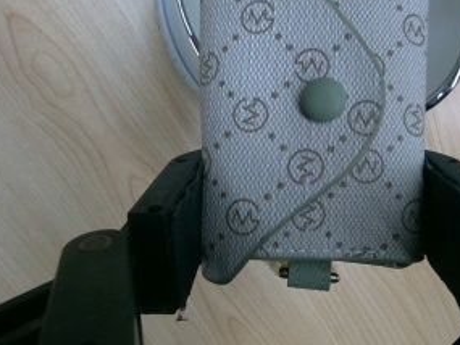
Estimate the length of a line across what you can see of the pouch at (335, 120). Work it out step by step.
Actual size: about 5.3 cm
Endpoints: (202, 120), (423, 120)
Apparent size = 423 - 202 = 221 px
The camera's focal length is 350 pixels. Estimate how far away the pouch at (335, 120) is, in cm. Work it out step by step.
Distance from the camera = focal length * actual size / apparent size = 350 * 5.3 / 221 = 8.4 cm
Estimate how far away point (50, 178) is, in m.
0.184
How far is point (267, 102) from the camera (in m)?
0.082
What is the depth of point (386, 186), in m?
0.084
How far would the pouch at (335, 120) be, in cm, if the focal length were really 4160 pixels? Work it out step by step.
Distance from the camera = focal length * actual size / apparent size = 4160 * 5.3 / 221 = 99.8 cm
